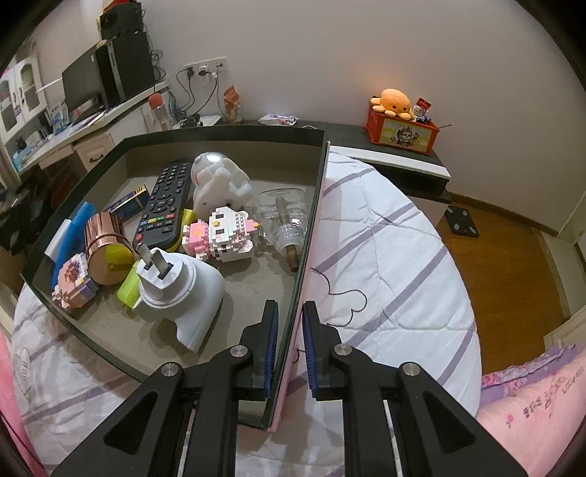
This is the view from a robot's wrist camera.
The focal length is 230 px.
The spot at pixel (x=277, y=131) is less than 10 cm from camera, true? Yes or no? No.
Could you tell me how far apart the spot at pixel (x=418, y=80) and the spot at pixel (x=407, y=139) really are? Around 369 mm.
